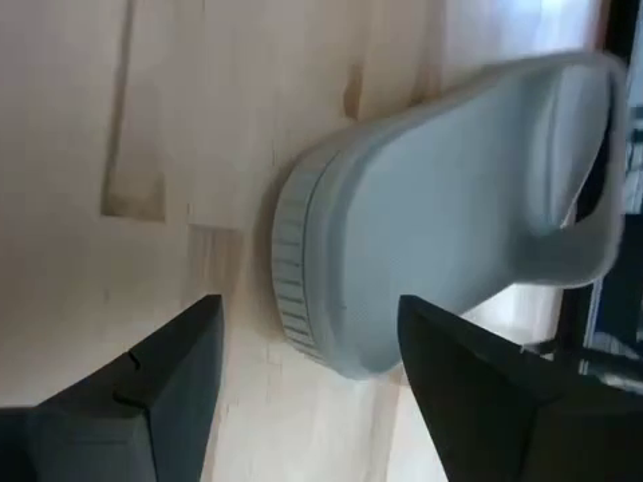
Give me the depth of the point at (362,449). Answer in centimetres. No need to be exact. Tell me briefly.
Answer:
Close to 18 centimeters.
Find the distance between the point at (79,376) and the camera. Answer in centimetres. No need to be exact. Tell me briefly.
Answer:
The point at (79,376) sits about 10 centimeters away.
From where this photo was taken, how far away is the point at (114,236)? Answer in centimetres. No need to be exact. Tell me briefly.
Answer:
I'd estimate 10 centimeters.
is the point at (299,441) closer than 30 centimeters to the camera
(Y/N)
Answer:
Y.
